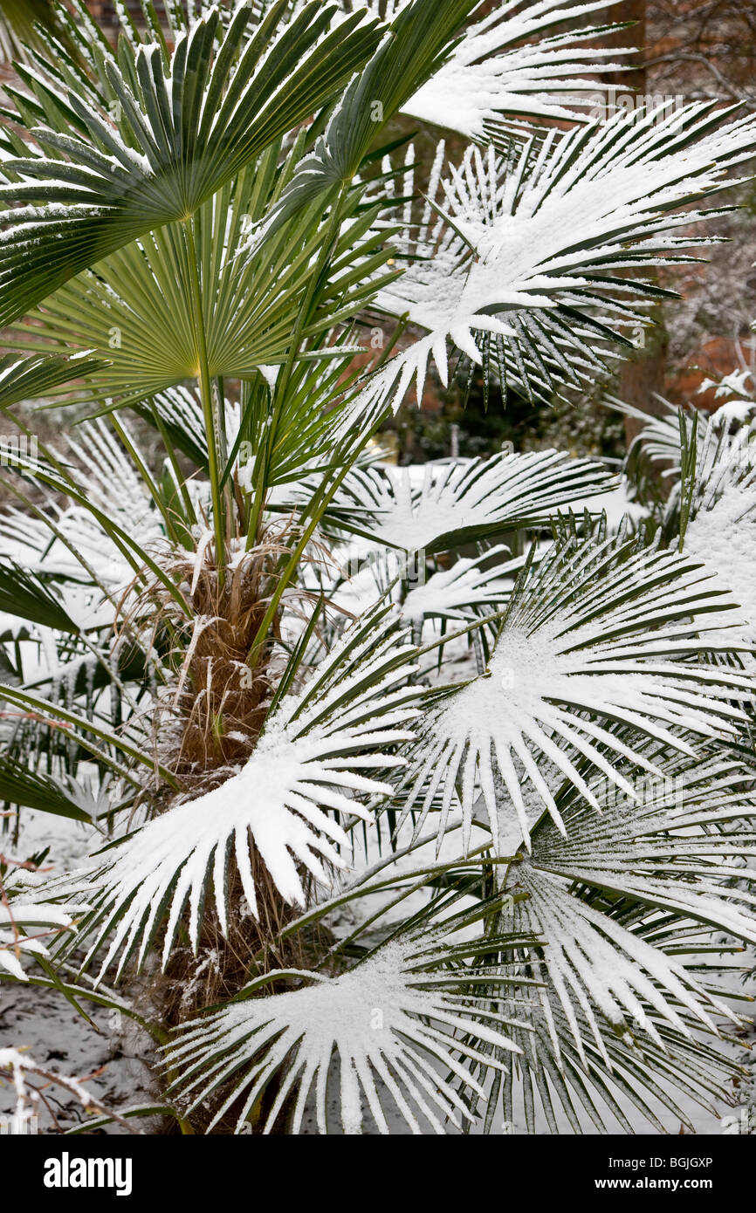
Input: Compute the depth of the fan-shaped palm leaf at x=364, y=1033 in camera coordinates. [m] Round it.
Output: 2.3
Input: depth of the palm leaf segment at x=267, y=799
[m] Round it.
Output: 2.1
